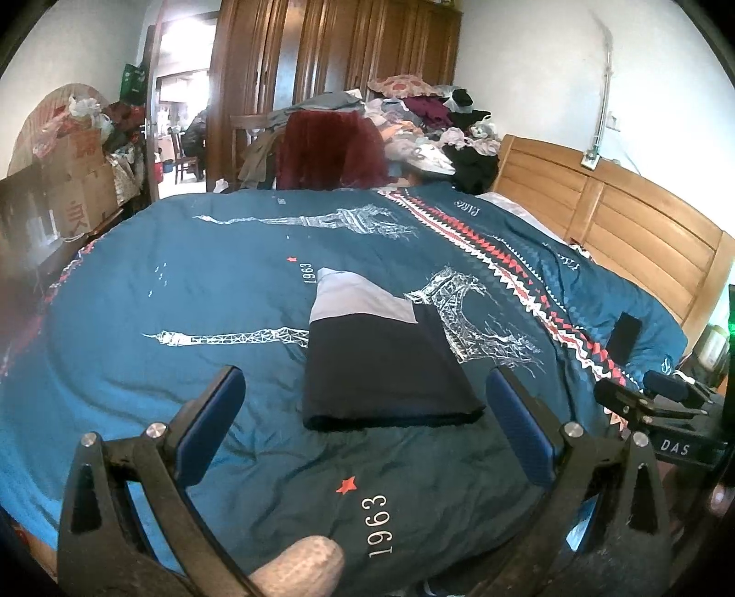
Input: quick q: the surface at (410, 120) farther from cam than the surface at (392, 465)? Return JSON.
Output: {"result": true}
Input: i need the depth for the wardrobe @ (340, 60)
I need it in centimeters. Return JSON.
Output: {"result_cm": 151.9}
